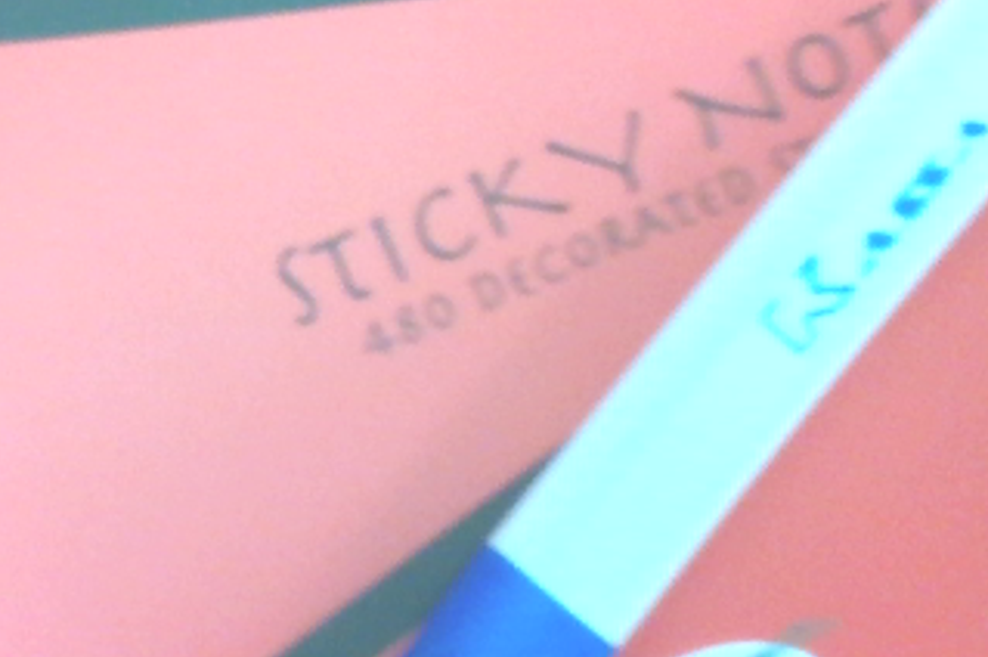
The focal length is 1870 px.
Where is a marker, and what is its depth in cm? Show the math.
Location: (816, 305)
Opposite edges: (688, 299), (817, 405)
Span in the image = √((817 - 688)² + (405 - 299)²) = 167 px
Physical span ≈ 1.5 cm
Distance = focal length · physical span / span in the image = 1870 · 1.5 / 167 = 16.8 cm
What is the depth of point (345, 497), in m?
0.186
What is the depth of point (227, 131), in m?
0.191
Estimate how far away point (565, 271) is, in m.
0.187
